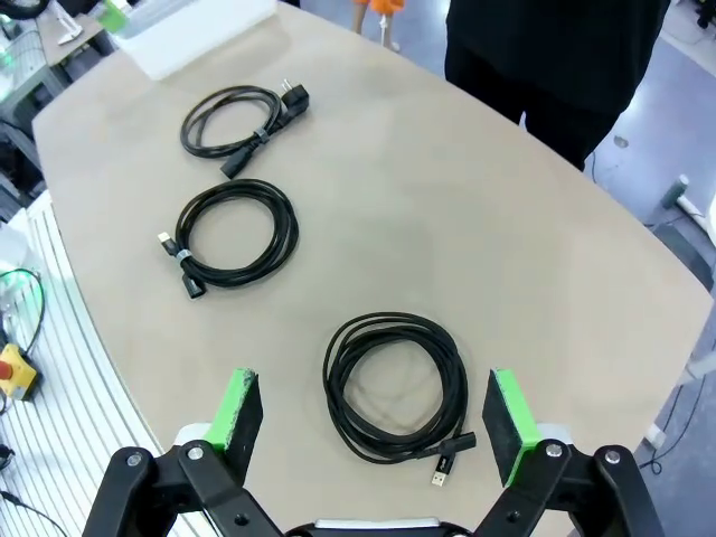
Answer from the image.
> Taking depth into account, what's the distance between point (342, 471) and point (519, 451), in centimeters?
29.9 centimeters.
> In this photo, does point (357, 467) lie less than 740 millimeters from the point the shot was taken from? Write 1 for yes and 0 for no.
1
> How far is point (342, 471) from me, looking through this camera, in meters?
0.354 meters.
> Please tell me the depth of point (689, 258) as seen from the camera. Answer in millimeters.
882 millimeters.
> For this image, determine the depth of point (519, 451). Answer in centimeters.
9.5 centimeters.
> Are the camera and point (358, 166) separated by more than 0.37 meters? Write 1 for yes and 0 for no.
1
